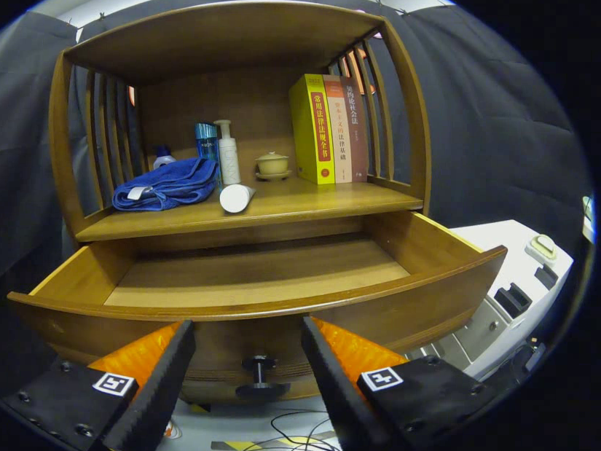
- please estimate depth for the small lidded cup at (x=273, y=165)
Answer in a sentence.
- The small lidded cup at (x=273, y=165) sits 531 mm from the camera.
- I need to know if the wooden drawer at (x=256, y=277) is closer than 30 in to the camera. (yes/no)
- yes
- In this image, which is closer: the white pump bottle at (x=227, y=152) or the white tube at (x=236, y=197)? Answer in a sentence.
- Of the white pump bottle at (x=227, y=152) and the white tube at (x=236, y=197), the shallower in depth is the white tube.
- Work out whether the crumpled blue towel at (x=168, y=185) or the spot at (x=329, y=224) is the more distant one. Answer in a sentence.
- In this photo, of the crumpled blue towel at (x=168, y=185) and the spot at (x=329, y=224), the more distant one is the spot at (x=329, y=224).
